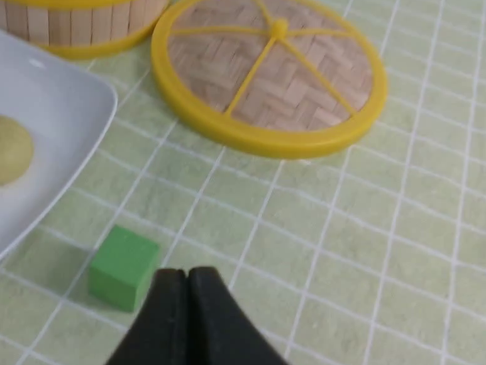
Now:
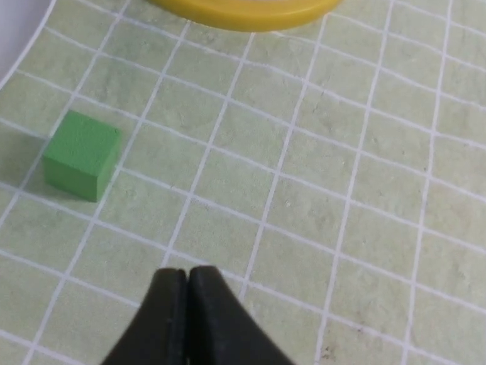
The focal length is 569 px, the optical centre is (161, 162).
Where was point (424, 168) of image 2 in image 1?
[445, 295]
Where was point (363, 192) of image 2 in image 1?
[387, 317]
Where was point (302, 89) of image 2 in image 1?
[328, 213]
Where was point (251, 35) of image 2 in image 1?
[281, 162]
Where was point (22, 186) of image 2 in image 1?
[66, 295]
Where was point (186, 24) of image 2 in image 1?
[222, 150]
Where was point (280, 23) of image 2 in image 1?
[308, 153]
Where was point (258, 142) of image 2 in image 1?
[287, 263]
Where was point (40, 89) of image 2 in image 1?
[88, 204]
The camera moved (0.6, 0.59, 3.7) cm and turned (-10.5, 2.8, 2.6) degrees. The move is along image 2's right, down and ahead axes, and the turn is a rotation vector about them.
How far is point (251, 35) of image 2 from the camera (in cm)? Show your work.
In image 1: (281, 162)
Lens distortion: small
With the camera's turn undone = (281, 162) rotated by (10.5, -2.8, -2.6) degrees = (252, 52)
Disparity in y = 52 − 35 = 17 px
Pixels from centre = 52 − 162 = -110 px
Depth = (focal length × move down − pixels from centre × move ahead) ÷ disparity = (569 × 0.59 − (-110) × 3.7) ÷ 17 = (335.71 − (-407)) ÷ 17 = 742.71 ÷ 17 = 43.7 cm
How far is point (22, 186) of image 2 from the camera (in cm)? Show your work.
In image 1: (66, 295)
Lens distortion: small
With the camera's turn undone = (66, 295) rotated by (10.5, -2.8, -2.6) degrees = (44, 194)
Disparity in x = 44 − 22 = 22 px
Pixels from centre = 44 − 161 = -117 px
Depth = (focal length × move right − pixels from centre × move ahead) ÷ disparity = (569 × 0.6 − (-117) × 3.7) ÷ 22 = (341.4 − (-432.9)) ÷ 22 = 774.3 ÷ 22 = 35.2 cm
